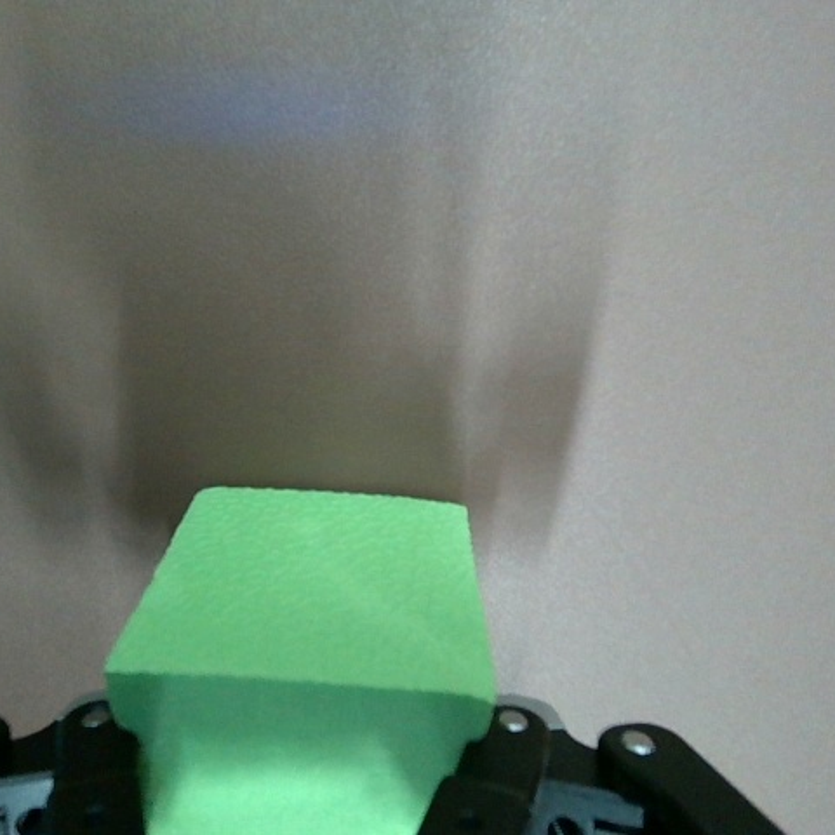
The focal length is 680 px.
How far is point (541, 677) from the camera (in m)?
0.173
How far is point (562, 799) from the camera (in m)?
0.103
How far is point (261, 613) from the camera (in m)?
0.113
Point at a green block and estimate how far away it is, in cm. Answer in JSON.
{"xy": [301, 668], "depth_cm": 10.1}
